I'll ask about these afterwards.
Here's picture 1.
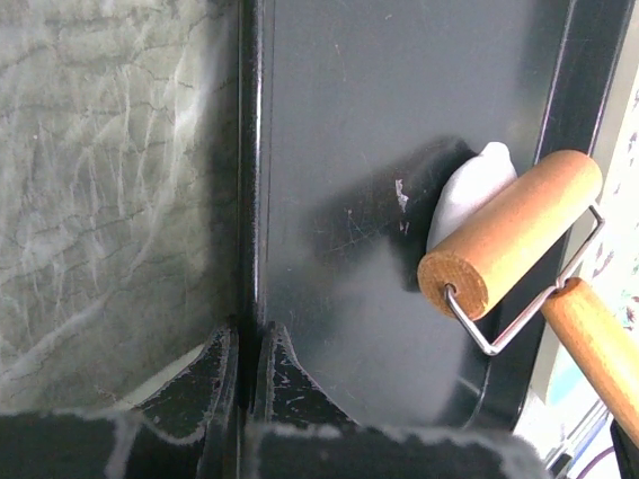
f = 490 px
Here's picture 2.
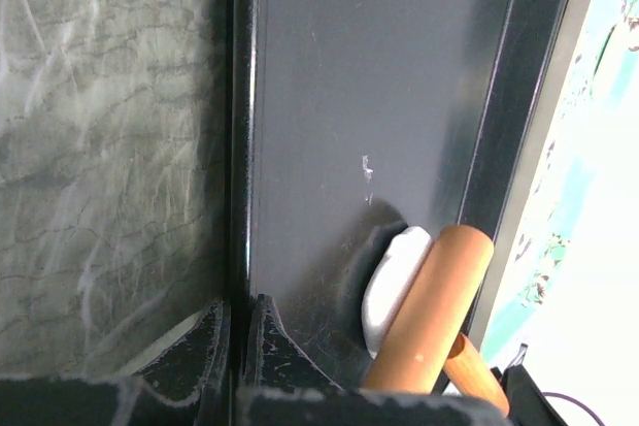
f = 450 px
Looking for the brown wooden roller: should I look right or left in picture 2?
Right
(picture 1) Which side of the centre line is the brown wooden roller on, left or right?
Right
